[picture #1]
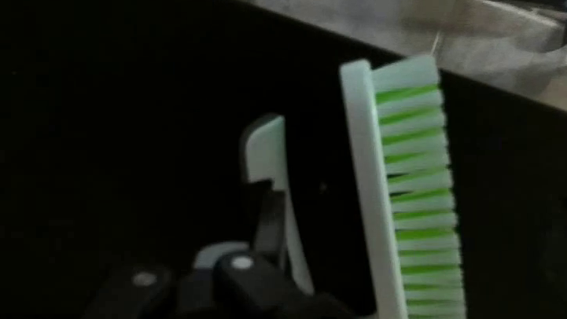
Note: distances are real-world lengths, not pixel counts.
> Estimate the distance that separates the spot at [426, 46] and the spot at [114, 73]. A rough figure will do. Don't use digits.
Eighty-one centimetres
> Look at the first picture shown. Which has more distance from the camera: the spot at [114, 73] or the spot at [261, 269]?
The spot at [114, 73]
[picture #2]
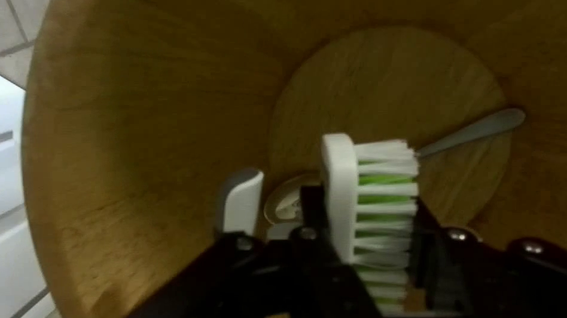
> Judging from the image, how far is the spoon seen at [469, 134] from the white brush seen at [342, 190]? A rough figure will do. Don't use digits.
Sixteen centimetres
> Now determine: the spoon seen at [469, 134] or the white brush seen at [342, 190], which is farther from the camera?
The spoon
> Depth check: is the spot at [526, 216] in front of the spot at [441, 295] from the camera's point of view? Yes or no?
No
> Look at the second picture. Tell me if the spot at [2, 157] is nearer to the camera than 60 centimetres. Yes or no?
No
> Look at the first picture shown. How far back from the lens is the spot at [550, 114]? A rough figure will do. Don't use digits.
Twenty-one centimetres
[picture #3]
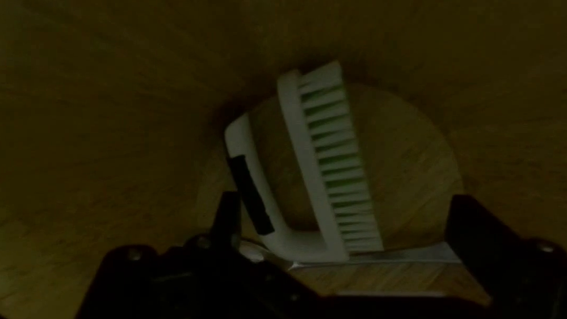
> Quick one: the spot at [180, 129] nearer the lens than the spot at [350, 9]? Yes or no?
No
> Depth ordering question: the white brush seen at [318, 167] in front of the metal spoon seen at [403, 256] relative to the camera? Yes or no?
Yes
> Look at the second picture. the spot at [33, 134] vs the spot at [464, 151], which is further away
The spot at [464, 151]
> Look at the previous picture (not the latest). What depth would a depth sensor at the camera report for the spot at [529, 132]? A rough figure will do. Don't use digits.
Twenty-six centimetres
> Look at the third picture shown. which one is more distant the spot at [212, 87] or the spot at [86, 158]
The spot at [212, 87]
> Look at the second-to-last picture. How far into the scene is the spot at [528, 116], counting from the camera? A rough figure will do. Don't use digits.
Twenty-six centimetres
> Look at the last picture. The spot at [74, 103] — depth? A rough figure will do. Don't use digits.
Eleven centimetres
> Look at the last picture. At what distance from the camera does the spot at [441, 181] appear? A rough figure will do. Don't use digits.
Twenty-two centimetres
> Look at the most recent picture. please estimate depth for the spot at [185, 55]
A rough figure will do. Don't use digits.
Thirteen centimetres
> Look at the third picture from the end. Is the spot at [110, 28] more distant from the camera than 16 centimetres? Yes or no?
Yes
